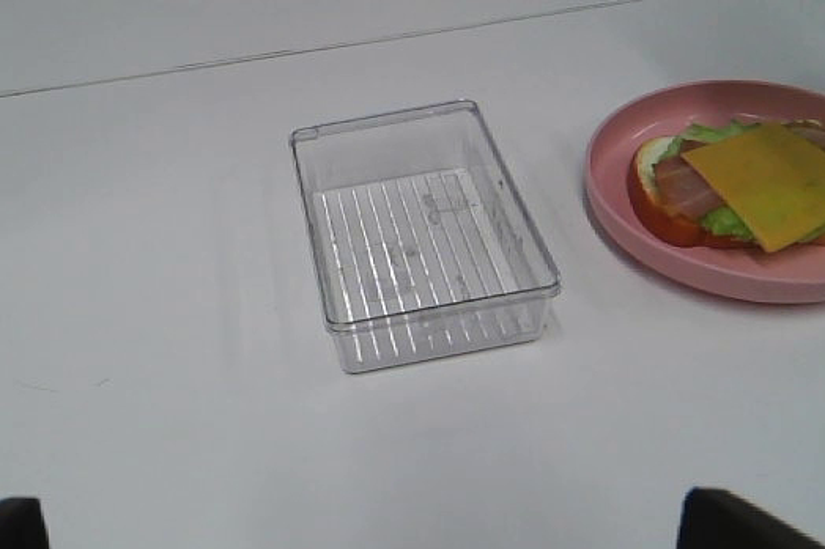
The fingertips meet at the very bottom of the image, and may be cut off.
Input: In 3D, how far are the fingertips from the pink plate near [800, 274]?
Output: The gap between the jaw tips and the pink plate is about 17.6 inches.
